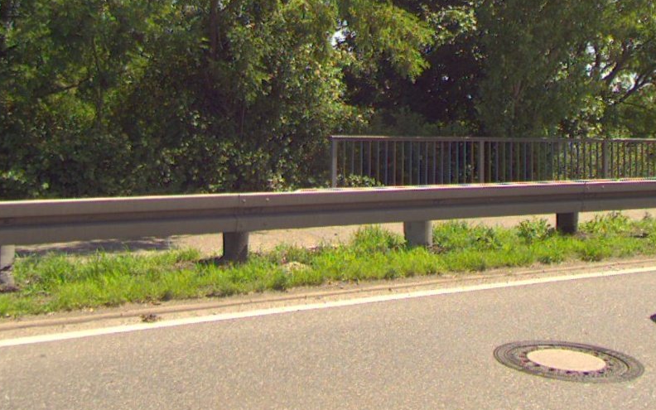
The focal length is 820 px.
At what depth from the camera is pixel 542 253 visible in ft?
26.5

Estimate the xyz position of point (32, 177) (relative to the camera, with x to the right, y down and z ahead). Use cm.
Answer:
(-361, -31, 976)

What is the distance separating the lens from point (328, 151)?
10.8 metres

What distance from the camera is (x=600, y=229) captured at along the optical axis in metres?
8.91

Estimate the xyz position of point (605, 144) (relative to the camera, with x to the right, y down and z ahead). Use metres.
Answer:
(4.60, -0.99, 13.89)

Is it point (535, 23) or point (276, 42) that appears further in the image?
point (535, 23)

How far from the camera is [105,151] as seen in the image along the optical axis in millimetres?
10278

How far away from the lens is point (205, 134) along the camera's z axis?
11260mm

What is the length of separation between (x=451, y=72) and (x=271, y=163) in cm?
677

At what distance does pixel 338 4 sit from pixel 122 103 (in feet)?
12.9

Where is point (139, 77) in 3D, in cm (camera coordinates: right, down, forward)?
(-270, -174, 1141)

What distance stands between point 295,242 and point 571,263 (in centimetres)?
266

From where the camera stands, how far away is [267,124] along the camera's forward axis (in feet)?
38.5

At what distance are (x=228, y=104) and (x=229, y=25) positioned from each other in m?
1.09

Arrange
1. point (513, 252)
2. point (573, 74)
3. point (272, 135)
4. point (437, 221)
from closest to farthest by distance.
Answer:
point (513, 252)
point (437, 221)
point (272, 135)
point (573, 74)

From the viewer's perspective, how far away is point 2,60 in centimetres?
1018

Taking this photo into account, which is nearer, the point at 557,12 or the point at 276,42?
the point at 276,42

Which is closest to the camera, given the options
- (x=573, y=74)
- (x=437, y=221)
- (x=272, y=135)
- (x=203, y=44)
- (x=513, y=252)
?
(x=513, y=252)

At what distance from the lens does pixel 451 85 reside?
1669 centimetres

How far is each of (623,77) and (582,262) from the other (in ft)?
53.1

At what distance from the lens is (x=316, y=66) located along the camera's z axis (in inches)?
491

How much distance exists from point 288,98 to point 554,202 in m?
4.71

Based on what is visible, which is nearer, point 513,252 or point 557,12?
point 513,252
